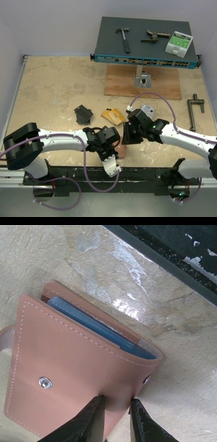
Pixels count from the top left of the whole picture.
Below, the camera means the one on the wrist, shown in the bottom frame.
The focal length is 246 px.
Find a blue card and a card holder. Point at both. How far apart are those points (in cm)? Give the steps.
Blue card: pixel (101, 327), depth: about 13.0 cm
Card holder: pixel (67, 366), depth: about 14.0 cm
Gap across the image: about 2.9 cm
Depth gap = 14.0 - 13.0 = 1.0 cm
Total distance = sqrt(gap across the image^2 + depth gap^2) = sqrt(2.9^2 + 1.0^2) = 3.1 cm
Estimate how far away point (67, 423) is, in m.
0.099
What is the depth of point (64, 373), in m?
0.144
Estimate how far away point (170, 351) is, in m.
0.132
